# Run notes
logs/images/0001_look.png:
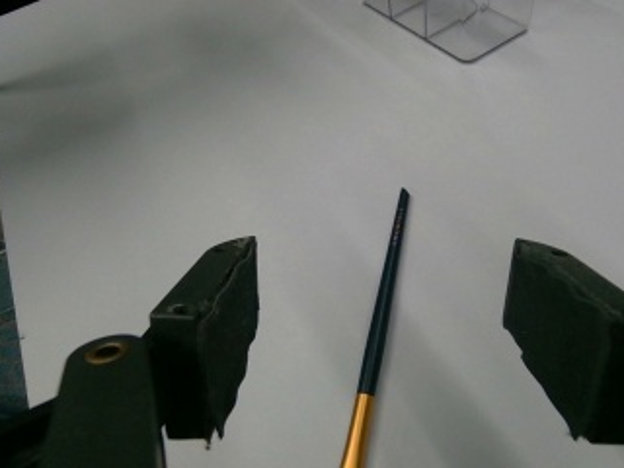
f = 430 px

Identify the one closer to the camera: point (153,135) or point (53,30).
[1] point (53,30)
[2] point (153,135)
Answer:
[2] point (153,135)
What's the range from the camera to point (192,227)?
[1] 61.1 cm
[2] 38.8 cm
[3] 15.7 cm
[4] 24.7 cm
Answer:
[4] 24.7 cm
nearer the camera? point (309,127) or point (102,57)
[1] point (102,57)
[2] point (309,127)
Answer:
[2] point (309,127)
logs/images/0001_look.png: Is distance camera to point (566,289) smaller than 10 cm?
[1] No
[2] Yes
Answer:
[2] Yes
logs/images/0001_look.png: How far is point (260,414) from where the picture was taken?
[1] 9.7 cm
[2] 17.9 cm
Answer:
[2] 17.9 cm
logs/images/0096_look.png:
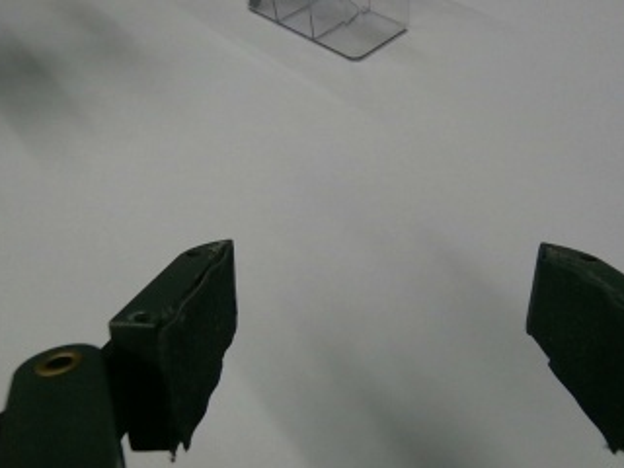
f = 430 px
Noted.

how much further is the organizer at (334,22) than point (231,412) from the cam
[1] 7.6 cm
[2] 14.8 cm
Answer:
[2] 14.8 cm
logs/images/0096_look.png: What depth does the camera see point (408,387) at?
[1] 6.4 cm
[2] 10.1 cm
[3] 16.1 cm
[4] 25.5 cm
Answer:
[3] 16.1 cm
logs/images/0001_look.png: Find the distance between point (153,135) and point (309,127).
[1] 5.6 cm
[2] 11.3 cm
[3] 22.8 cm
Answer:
[2] 11.3 cm
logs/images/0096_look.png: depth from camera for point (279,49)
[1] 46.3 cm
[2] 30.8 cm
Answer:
[2] 30.8 cm
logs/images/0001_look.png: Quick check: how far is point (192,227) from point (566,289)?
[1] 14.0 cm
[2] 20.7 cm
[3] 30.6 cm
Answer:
[2] 20.7 cm
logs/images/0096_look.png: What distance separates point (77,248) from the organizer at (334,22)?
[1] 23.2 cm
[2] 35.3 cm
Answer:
[1] 23.2 cm
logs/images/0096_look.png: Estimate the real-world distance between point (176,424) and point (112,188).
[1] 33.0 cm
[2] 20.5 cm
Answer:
[2] 20.5 cm
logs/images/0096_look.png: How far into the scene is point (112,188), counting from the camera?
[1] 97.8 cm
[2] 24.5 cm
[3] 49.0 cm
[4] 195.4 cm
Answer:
[2] 24.5 cm
